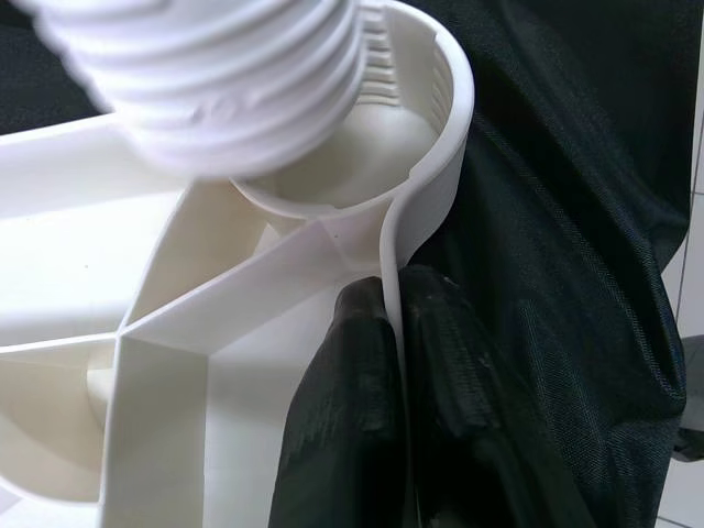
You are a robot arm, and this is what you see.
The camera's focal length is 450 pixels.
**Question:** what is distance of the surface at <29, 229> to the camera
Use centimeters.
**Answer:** It's roughly 15.7 cm from the lens.

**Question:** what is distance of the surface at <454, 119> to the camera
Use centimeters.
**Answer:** It's roughly 8.6 cm from the lens.

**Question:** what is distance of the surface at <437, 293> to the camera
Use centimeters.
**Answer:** It's roughly 7.5 cm from the lens.

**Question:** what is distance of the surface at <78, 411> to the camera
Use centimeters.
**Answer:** It's roughly 12.1 cm from the lens.

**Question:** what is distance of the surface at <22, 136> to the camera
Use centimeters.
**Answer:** It's roughly 12.9 cm from the lens.

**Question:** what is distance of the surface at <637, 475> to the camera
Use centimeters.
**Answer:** It's roughly 10.3 cm from the lens.

